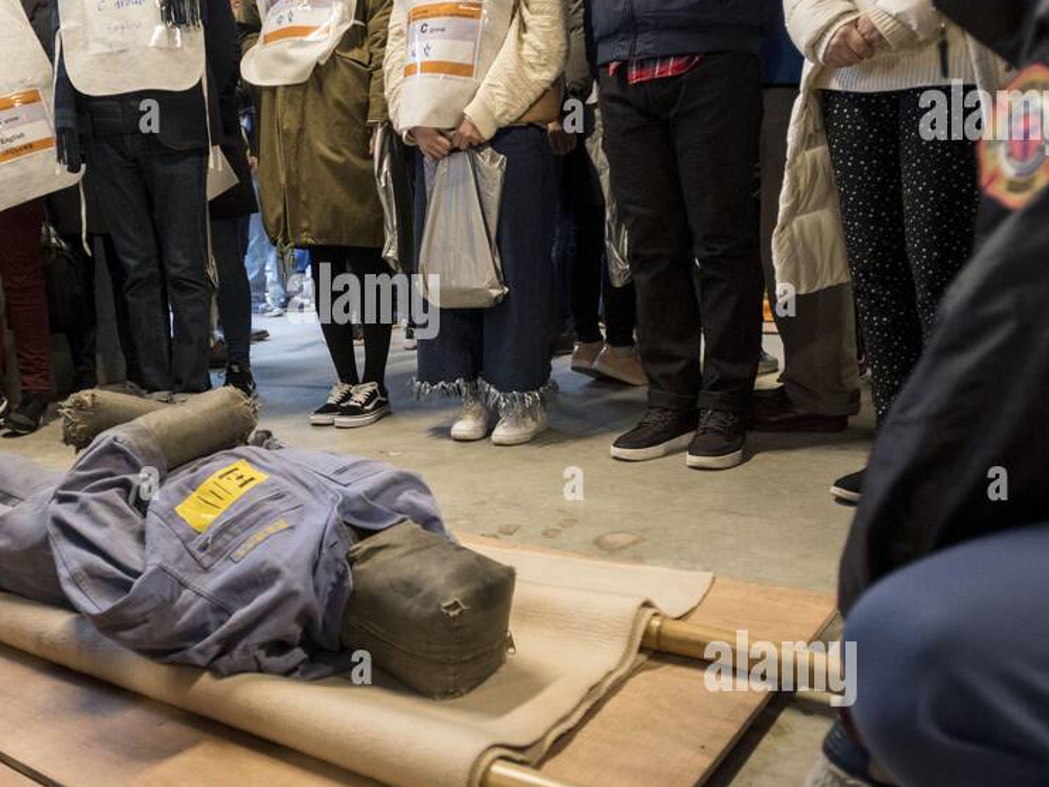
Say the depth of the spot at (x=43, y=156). Somewhere near 361.0 cm.
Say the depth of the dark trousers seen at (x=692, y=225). Somewhere near 263.3 cm.
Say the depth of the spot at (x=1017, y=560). Somewhere near 91.2 cm.
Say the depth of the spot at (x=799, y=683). Somewhere near 145.4 cm.
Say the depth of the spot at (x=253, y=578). Somewhere near 150.6 cm.
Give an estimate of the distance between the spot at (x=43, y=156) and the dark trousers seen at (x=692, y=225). I get 190.0 cm.
